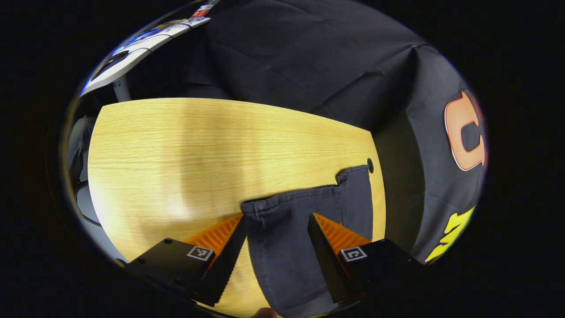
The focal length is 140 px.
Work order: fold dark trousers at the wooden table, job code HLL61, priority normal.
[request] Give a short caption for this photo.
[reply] Dark garment on a wooden table
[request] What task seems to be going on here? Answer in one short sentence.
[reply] A dark garment seems to be being handled or folded on a table.
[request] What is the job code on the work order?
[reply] HLL61
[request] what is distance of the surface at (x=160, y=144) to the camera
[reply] It's roughly 11.2 cm from the lens.
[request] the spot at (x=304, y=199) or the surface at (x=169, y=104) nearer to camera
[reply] That would be the surface at (x=169, y=104).
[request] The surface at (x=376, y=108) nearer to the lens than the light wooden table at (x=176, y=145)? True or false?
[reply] false
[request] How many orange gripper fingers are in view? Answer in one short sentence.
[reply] There are two orange gripper fingers.
